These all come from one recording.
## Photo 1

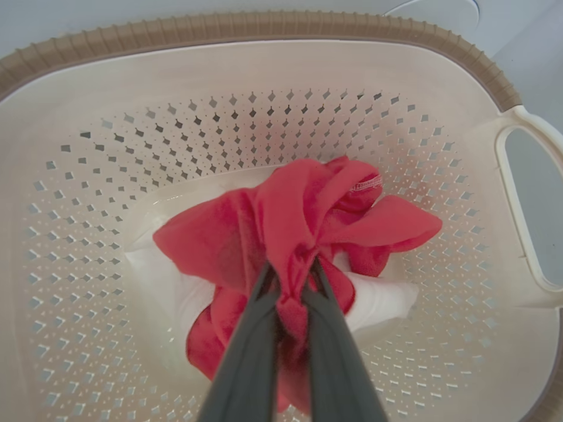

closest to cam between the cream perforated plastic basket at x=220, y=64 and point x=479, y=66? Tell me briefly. Point x=479, y=66, by the look of it.
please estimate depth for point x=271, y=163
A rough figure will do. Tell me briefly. Close to 0.30 meters.
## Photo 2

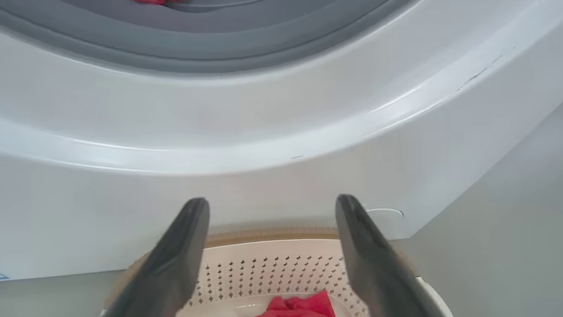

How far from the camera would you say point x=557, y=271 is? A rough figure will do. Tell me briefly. Approximately 0.56 meters.
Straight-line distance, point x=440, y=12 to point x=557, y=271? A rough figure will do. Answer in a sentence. I'd say 0.62 meters.
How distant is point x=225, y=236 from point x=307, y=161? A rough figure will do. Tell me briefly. Around 0.13 meters, point to point.
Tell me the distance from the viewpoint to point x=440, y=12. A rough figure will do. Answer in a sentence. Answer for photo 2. I'd estimate 0.20 meters.
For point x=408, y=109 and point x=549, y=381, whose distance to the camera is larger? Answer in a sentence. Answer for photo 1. Point x=408, y=109 is further.
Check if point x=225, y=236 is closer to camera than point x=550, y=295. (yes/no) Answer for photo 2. Yes.
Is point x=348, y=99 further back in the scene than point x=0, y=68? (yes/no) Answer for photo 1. Yes.
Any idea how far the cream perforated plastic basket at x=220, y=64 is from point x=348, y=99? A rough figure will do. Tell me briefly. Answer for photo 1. About 0.10 meters apart.
